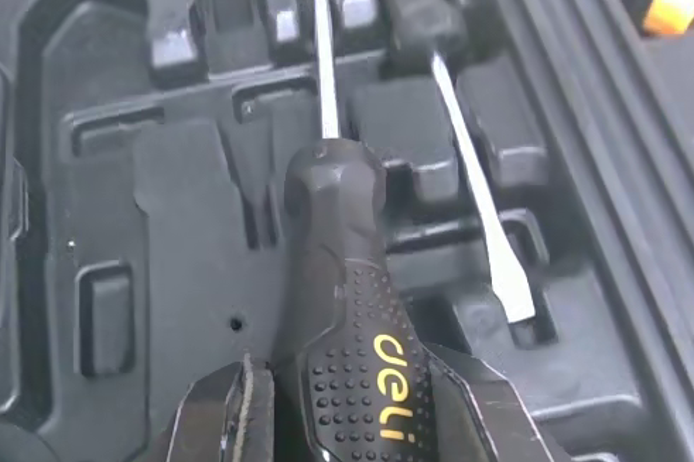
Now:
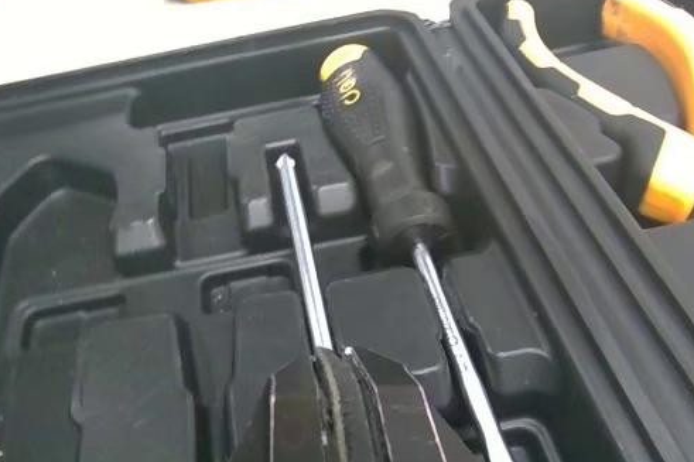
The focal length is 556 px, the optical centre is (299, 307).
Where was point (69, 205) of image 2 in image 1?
[96, 19]
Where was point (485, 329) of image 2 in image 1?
[490, 131]
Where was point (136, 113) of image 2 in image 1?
out of view
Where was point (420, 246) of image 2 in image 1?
[437, 56]
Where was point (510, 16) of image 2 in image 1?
out of view
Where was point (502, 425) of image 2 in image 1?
[501, 215]
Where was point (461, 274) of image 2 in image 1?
[473, 82]
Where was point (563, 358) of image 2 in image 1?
[555, 153]
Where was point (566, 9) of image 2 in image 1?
out of view
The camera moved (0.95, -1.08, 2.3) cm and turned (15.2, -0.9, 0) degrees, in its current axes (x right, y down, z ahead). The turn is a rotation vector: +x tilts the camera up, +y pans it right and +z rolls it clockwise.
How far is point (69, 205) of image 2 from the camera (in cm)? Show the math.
Same point in image 1: (96, 19)
Lens distortion: small
Corrected for the turn = (96, 19) rotated by (-15.2, 0.9, 0) degrees = (124, 188)
Shift in x = 124 - 69 = 55 px
Pixels from centre = 124 - 299 = -175 px
Depth = (focal length * move right - pixels from centre * move ahead) / shift = (556 * 0.95 - (-175) * 2.3) / 55 = (528.2 - (-402.5)) / 55 = 930.7 / 55 = 16.9 cm
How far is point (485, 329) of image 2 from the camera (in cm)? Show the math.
Same point in image 1: (490, 131)
Lens distortion: small
Corrected for the turn = (490, 131) rotated by (-15.2, 0.9, 0) degrees = (491, 284)
Shift in y = 284 - 329 = -45 px
Pixels from centre = 284 - 307 = -23 px
Depth = (focal length * move down - pixels from centre * move ahead) / shift = (556 * (-1.08) - (-23) * 2.3) / (-45) = (-600.48 - (-52.9)) / (-45) = -547.58 / (-45) = 12.2 cm
